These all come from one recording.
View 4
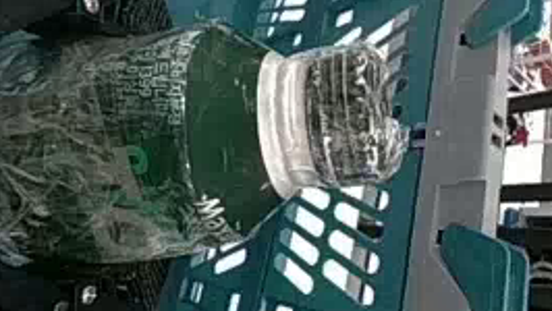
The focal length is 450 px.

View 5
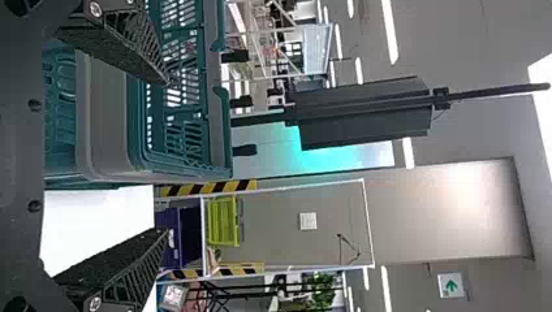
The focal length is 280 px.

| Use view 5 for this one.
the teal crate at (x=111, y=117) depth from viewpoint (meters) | 0.247 |
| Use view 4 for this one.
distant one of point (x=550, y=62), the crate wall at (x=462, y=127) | point (x=550, y=62) |
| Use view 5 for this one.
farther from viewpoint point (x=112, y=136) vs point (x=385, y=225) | point (x=385, y=225) |
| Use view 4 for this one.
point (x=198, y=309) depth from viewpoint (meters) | 0.292 |
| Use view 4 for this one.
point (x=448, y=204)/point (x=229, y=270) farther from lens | point (x=229, y=270) |
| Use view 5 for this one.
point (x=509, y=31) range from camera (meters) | 1.995 |
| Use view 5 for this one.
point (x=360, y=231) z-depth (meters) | 2.079 |
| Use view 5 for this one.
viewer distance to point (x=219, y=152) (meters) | 0.532 |
